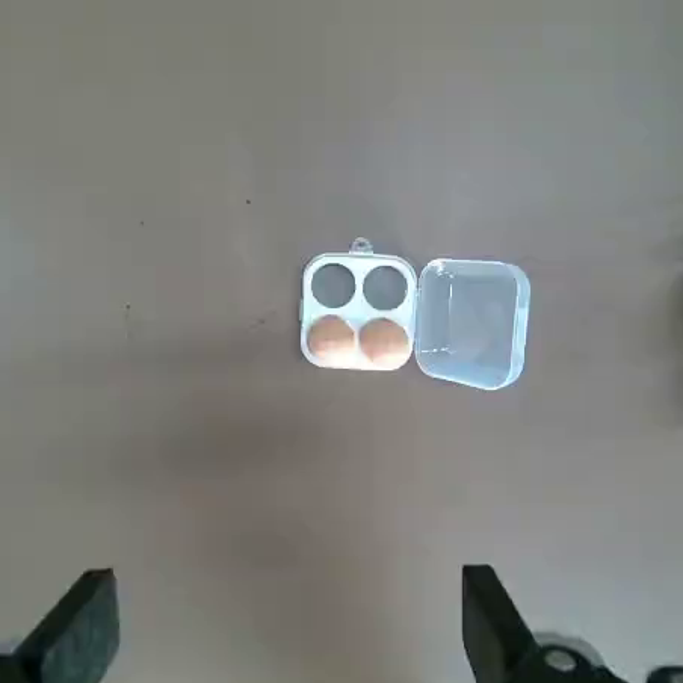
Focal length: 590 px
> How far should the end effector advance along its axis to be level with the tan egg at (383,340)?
0.371 m
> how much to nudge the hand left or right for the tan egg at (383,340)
right 0.057 m
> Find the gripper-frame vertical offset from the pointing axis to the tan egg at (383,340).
up 0.034 m
